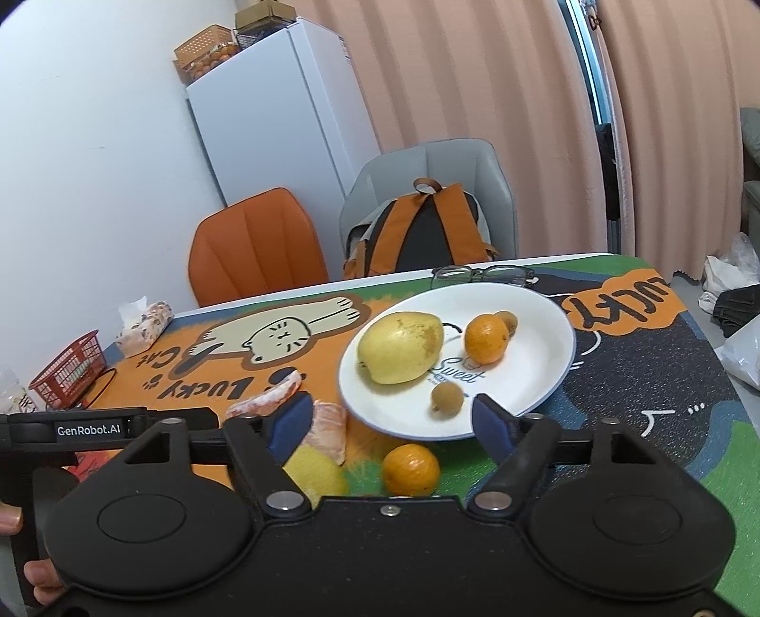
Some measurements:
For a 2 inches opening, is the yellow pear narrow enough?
Nope
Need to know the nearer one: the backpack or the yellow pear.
The yellow pear
